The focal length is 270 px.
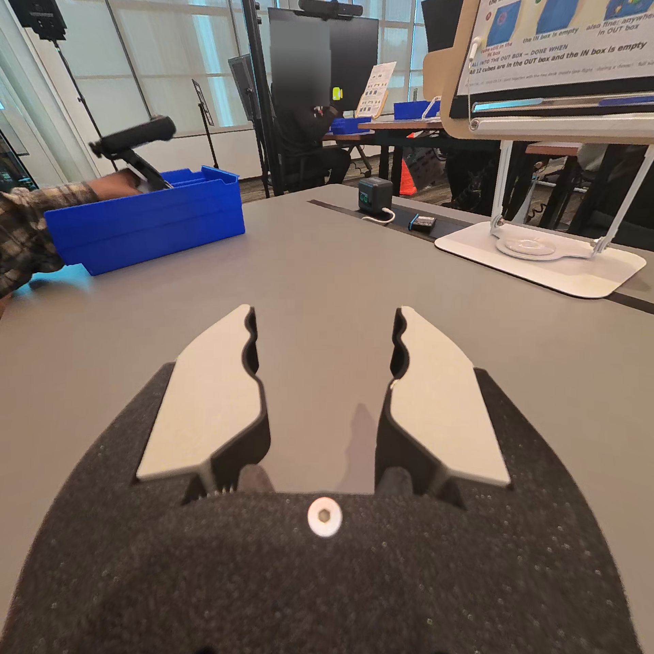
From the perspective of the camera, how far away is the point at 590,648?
37mm

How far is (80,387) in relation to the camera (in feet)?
0.82

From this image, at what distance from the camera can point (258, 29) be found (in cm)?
100.7

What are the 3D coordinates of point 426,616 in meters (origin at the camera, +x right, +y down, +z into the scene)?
(0.014, 0.041, 0.039)

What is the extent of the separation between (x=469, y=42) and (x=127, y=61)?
5211 mm

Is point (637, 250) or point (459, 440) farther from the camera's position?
point (637, 250)

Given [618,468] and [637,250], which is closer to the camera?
[618,468]

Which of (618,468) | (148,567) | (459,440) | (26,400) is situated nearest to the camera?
(148,567)

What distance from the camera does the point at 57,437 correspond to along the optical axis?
0.21m

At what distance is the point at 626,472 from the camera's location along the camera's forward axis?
0.546 feet

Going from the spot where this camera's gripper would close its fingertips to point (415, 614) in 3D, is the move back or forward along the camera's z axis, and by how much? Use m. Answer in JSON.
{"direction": "back", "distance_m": 0.104}

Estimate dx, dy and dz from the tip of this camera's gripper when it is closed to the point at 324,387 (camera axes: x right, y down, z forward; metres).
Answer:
(-0.002, 0.061, 0.090)

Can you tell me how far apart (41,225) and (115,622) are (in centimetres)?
54.4

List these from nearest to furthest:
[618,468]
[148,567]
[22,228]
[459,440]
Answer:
[148,567] → [459,440] → [618,468] → [22,228]

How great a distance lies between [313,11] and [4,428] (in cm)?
485.8

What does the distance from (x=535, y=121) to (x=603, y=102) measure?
0.05 metres

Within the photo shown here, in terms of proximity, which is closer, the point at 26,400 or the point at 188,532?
the point at 188,532

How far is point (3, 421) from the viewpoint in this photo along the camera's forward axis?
0.23 m

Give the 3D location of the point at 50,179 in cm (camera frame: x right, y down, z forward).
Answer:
(-349.6, -186.7, 347.0)

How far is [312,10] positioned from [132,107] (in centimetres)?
264.1

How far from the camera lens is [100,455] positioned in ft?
0.20

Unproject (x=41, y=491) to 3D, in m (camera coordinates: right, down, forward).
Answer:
(-0.189, 0.108, 0.181)

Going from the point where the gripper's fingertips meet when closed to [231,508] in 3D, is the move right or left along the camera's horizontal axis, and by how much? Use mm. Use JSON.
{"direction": "left", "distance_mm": 17}

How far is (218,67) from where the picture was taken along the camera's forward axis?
161.32 inches

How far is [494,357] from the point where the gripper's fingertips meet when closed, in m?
0.19

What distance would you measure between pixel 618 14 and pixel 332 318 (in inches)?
14.66

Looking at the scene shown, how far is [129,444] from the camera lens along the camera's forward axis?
0.211ft
